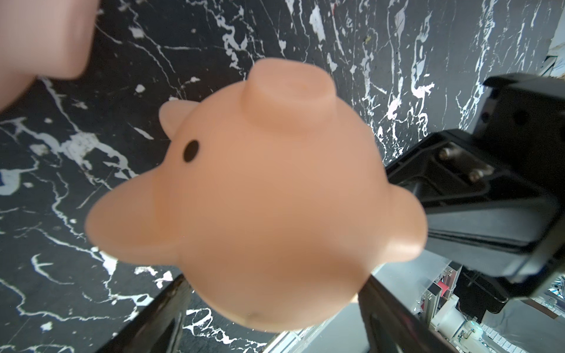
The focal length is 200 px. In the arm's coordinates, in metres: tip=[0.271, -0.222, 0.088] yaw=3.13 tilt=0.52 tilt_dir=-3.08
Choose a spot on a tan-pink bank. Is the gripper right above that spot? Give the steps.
Tan-pink bank: at (46, 28)
Where the gripper would land: (227, 203)
Offset right in the image ≈ -0.050 m
Offset up in the image ≈ 0.095 m
Image right, in the arm's axes = (cos(yaw), sin(yaw)) = (cos(3.13), sin(3.13)) = (-1.000, 0.012)
Image up, in the arm's axes = (-sin(yaw), cos(yaw)) = (-0.012, -1.000)
Move = offset right × image right + offset up × image up = -0.050 × (-1.000, 0.012) + 0.095 × (-0.012, -1.000) = (0.049, -0.096) m
New position = tip + move = (0.271, -0.222) + (0.049, -0.096) = (0.320, -0.318) m
Distance to move = √(0.049² + (-0.096)²) = 0.108 m
Lined up (within 0.02 m)? 0.108 ≥ 0.02, so no
